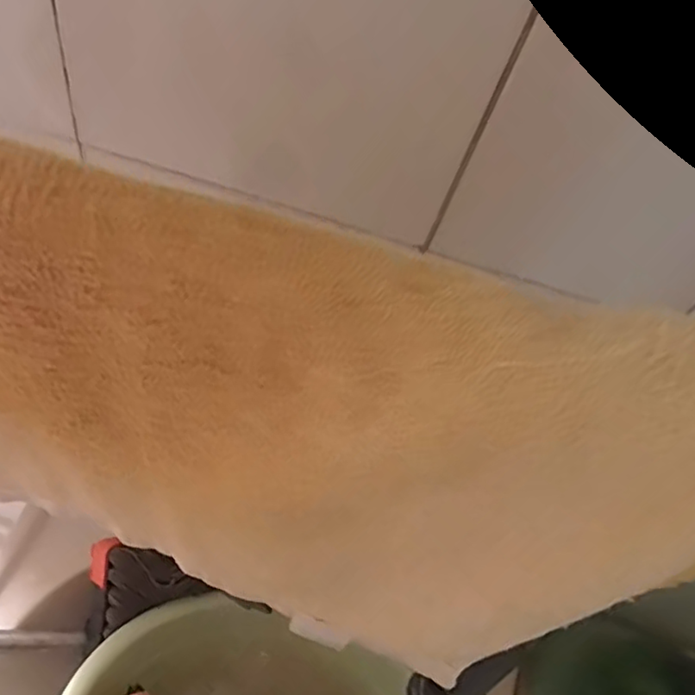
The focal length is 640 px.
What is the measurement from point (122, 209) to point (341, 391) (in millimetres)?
67

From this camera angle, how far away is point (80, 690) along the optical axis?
453mm

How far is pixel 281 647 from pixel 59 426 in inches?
16.74

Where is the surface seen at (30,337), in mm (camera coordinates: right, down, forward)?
(-98, -4, 184)

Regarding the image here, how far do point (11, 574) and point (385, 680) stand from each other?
0.37m

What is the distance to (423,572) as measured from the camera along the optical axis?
214 millimetres

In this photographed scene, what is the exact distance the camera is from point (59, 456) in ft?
0.80

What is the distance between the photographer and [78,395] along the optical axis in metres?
0.20

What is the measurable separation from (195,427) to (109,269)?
5.8 centimetres

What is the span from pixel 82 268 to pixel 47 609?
1.683ft

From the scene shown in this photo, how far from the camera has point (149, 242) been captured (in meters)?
0.15

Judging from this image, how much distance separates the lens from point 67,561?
1.867 feet

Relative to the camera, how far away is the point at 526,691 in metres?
0.57

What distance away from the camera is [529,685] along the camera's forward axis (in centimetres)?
56.9

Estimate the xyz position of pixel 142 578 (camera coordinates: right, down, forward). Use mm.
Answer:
(-180, 200, 509)

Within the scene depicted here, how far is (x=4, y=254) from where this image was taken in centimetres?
15.8

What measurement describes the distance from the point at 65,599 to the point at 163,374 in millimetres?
483

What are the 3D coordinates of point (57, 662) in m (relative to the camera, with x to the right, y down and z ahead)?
(-0.270, 0.292, 0.511)
